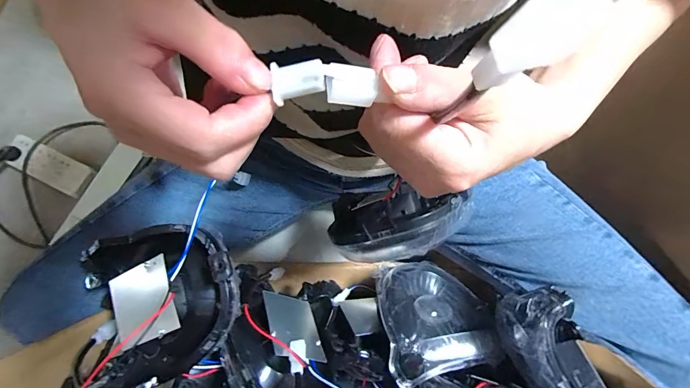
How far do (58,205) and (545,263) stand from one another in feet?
3.220

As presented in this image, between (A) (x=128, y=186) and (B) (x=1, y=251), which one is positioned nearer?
(A) (x=128, y=186)

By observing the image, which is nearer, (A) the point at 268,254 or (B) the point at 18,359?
(B) the point at 18,359

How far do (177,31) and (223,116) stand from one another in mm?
34

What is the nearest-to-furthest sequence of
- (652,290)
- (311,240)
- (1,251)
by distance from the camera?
(652,290)
(311,240)
(1,251)

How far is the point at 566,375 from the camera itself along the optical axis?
29.5 centimetres

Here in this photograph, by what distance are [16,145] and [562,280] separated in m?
1.103

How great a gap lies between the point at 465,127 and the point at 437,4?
57 millimetres

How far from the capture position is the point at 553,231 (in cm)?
36.9

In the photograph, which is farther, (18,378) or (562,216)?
(562,216)

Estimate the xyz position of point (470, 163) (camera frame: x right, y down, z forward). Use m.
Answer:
(0.052, -0.012, 0.154)

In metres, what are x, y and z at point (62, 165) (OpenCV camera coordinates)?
(-0.635, -0.064, 0.789)

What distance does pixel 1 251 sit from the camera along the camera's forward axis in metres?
0.771

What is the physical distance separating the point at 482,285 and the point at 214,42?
1.407 ft

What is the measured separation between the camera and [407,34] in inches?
7.12

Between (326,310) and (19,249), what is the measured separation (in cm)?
81.6

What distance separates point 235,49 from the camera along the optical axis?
134 millimetres

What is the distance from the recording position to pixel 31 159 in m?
0.798

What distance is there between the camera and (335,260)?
1.557 ft

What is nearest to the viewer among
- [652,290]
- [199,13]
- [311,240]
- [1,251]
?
[199,13]

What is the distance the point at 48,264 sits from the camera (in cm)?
33.5

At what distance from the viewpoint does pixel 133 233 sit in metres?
0.357

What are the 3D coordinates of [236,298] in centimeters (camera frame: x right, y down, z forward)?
(-8.9, 8.6, 29.0)
